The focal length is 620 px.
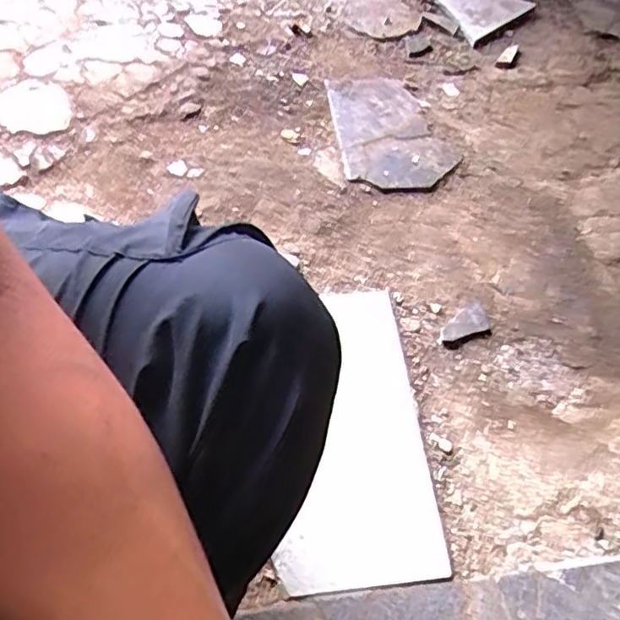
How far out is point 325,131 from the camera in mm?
745

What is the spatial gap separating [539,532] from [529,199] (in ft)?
1.24

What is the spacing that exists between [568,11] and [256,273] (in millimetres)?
850

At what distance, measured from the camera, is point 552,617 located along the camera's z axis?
1.485 ft

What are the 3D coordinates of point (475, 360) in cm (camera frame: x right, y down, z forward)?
(15.7, 4.7, 58.8)

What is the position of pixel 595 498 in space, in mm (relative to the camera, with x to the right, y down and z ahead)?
(236, 156, 513)

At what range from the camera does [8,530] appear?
215 millimetres

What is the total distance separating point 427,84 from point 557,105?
0.16m

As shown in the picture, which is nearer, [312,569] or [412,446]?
[312,569]

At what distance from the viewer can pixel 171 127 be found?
721mm

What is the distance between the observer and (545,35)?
2.787ft

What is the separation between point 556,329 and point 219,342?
1.431 ft

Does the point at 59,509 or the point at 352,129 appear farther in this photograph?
the point at 352,129

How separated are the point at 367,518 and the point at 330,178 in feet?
1.24

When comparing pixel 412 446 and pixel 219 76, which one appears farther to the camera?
pixel 219 76

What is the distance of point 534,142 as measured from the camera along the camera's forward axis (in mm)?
762

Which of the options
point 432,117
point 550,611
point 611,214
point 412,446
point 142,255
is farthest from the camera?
point 432,117

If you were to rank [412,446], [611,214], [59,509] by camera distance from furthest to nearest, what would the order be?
[611,214], [412,446], [59,509]

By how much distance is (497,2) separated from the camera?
0.84 m

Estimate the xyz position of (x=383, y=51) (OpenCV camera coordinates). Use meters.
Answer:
(0.100, -0.350, 0.845)

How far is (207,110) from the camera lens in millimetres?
739

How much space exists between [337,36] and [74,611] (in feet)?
2.62

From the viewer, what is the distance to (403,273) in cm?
64.2
